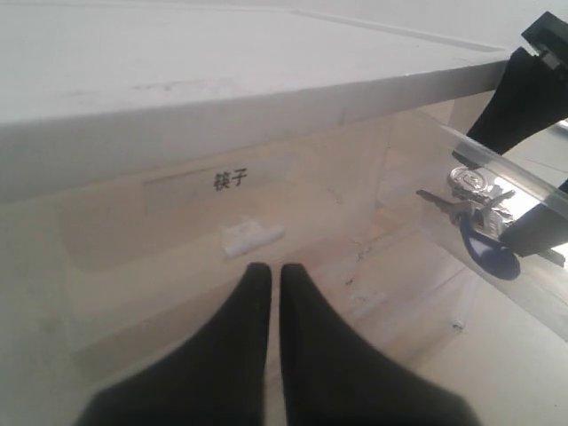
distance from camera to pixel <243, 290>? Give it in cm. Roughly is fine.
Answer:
around 10 centimeters
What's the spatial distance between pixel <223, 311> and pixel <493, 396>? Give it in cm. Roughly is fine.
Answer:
around 32 centimeters
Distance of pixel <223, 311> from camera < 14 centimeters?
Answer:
yes
